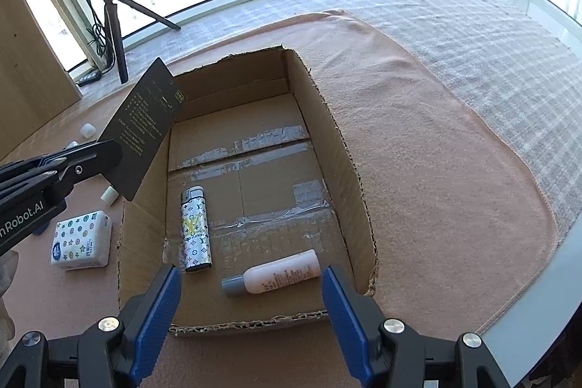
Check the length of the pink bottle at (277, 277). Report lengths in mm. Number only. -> 72
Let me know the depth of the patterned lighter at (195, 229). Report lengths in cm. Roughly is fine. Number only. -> 24
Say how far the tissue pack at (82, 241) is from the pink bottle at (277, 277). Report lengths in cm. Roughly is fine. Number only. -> 20
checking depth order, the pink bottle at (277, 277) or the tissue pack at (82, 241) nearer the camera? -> pink bottle
